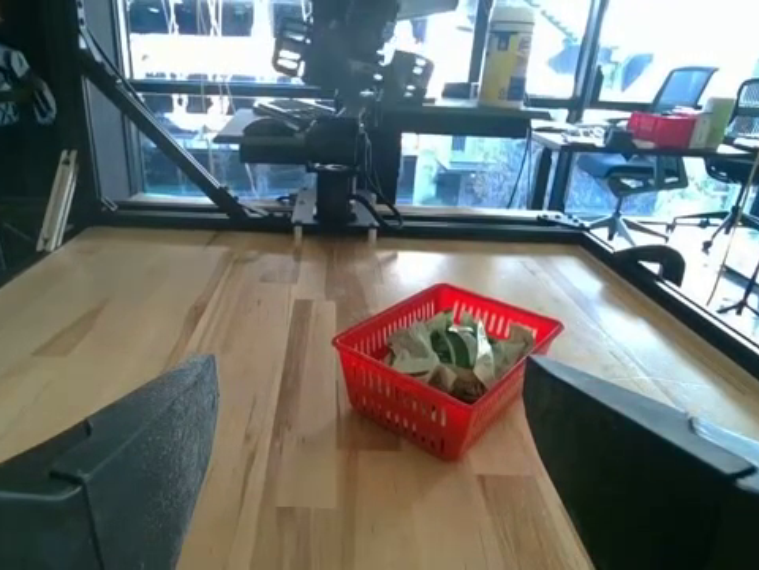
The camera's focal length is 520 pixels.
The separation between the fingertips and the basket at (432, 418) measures 225 mm.
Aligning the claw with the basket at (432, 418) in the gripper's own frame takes 52 mm to the right and 133 mm down.
